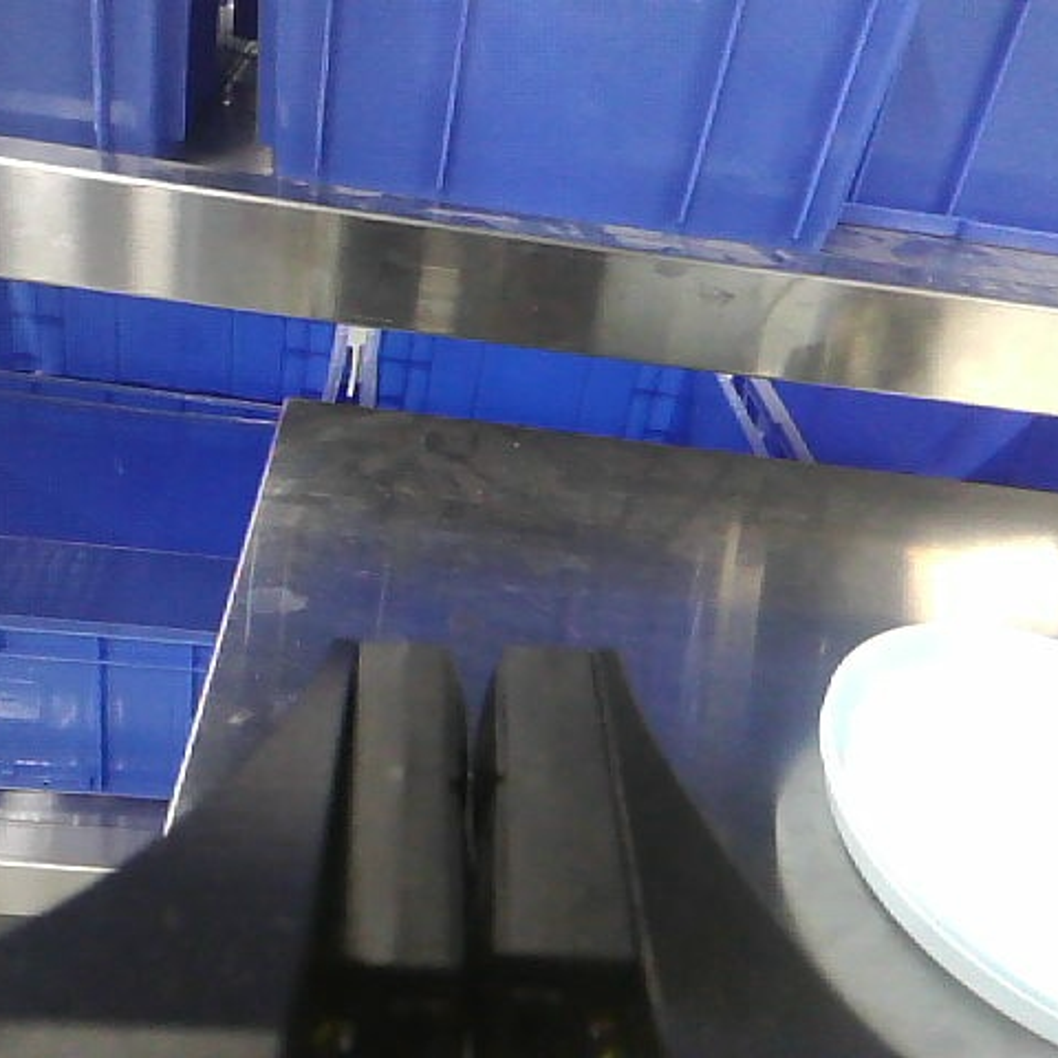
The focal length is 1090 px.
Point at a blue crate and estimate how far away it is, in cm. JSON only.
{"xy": [660, 115], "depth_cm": 57.0}
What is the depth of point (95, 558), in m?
1.085
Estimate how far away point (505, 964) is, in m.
0.074
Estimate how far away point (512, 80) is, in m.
0.562
